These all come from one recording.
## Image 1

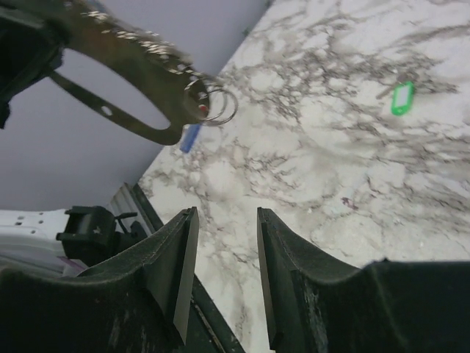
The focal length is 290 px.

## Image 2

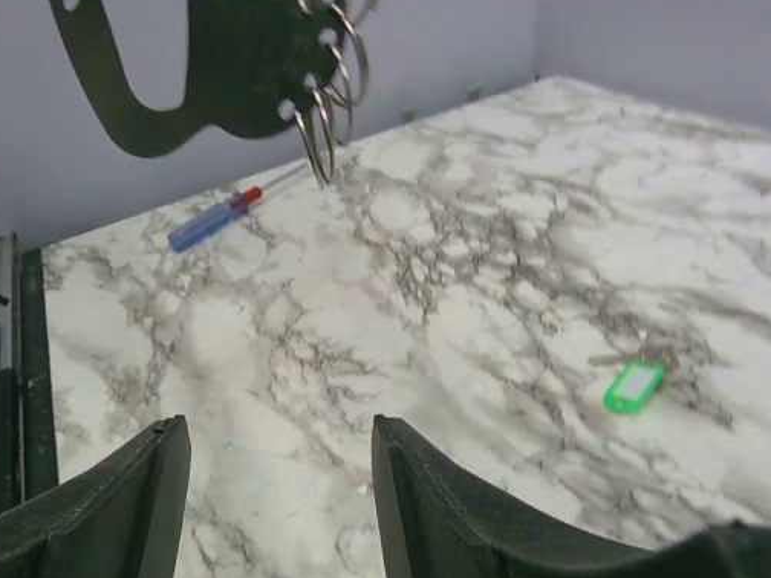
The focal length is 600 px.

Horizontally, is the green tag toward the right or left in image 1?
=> Right
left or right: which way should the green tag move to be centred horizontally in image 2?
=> Left
